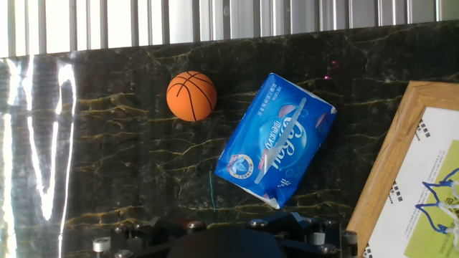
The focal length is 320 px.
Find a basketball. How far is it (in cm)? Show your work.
Pixel: (190, 93)
Opposite edges: (166, 96), (216, 96)
Span in the image = 216 - 166 = 50 px
Actual span ~ 5.7 cm
Depth = focal length * actual span / span in the image = 320 * 5.7 / 50 = 36.5 cm
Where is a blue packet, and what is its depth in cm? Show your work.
Pixel: (280, 135)
Opposite edges: (247, 190), (305, 90)
Span in the image = sqrt((305 - 247)**2 + (190 - 90)**2) = 116 px
Actual span ~ 13.5 cm
Depth = focal length * actual span / span in the image = 320 * 13.5 / 116 = 37.2 cm
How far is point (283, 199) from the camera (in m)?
0.389
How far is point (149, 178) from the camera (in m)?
0.421
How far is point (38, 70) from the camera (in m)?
0.418
